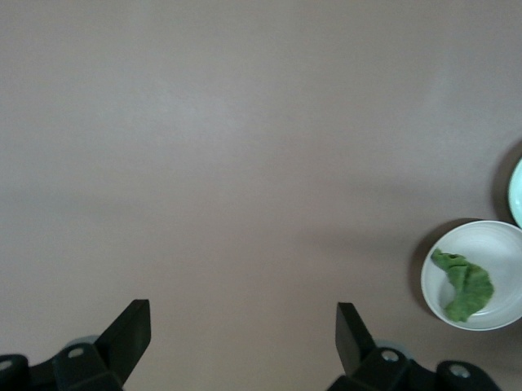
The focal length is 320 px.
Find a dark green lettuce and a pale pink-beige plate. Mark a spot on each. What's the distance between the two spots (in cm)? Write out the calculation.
Dark green lettuce: at (466, 285), depth ≈ 53.2 cm
Pale pink-beige plate: at (489, 232), depth ≈ 53.0 cm
Offset in the image plane ≈ 9.8 cm
Depth offset = 53.2 - 53.0 = 0.2 cm
Distance = √(offset in the image plane² + depth offset²) = √(9.8² + 0.2²) = 9.8 cm
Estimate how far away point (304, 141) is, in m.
0.55
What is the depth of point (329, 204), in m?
0.56
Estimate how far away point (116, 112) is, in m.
0.56
